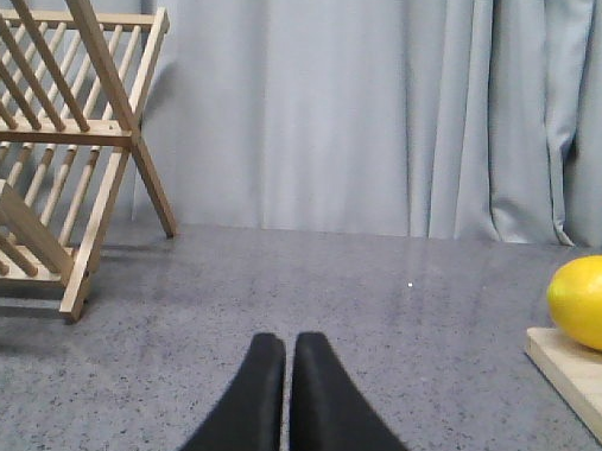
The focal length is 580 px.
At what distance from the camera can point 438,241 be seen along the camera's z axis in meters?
0.761

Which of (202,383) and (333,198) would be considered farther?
(333,198)

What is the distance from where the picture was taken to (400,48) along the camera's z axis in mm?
742

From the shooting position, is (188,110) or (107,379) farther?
(188,110)

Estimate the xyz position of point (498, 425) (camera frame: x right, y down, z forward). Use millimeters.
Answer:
(114, 116, 348)

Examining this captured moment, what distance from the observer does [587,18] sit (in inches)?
27.07

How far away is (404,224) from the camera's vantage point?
789mm

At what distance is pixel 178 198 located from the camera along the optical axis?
31.32 inches

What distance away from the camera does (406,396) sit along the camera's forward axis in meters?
0.375

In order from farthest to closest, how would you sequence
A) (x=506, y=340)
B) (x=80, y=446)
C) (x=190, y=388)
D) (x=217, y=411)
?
(x=506, y=340) > (x=190, y=388) > (x=80, y=446) > (x=217, y=411)

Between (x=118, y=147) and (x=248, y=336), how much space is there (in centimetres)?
23.0

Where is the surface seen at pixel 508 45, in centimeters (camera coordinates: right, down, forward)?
(25.2, -21.8, 71.3)

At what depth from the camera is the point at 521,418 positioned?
1.169 ft

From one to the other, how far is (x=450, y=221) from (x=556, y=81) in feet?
0.691

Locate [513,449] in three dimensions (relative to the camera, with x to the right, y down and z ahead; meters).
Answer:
(0.115, 0.121, 0.325)

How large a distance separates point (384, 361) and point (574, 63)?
1.563 ft

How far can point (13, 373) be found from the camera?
15.10 inches

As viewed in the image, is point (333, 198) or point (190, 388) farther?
point (333, 198)

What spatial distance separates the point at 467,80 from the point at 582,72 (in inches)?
5.20

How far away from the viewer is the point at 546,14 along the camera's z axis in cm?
70.2

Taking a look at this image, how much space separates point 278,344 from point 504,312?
46.2 centimetres

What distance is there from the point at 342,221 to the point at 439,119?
18.3 cm

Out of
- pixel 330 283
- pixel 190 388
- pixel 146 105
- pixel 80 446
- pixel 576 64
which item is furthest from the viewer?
pixel 146 105
